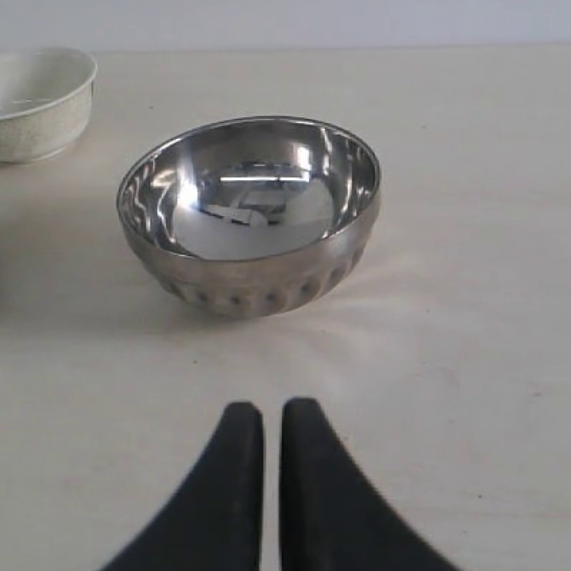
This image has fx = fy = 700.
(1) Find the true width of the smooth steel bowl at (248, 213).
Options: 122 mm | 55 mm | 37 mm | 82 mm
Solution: 122 mm
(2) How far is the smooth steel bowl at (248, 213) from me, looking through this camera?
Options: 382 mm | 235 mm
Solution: 382 mm
